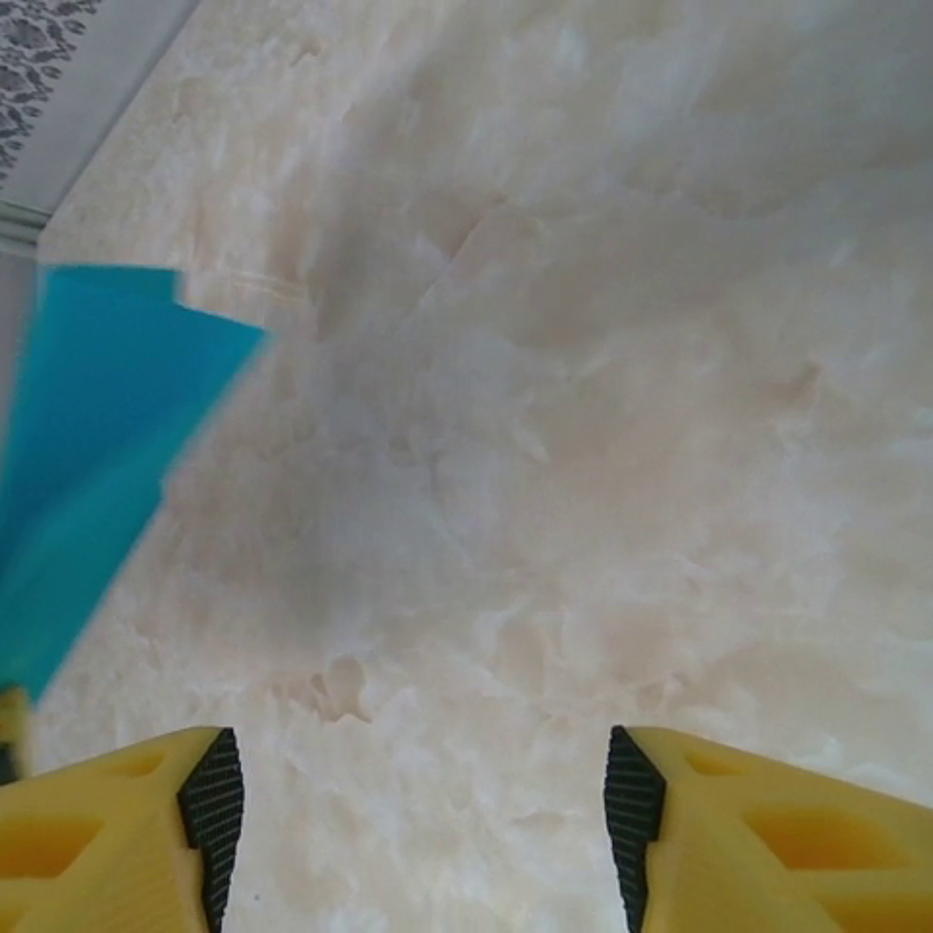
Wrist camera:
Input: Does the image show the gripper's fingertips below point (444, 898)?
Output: No.
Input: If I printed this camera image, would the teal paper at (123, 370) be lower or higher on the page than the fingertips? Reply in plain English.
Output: The teal paper at (123, 370) is higher in the camera image.
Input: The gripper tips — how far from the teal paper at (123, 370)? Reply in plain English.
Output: About 173 mm from the teal paper at (123, 370).
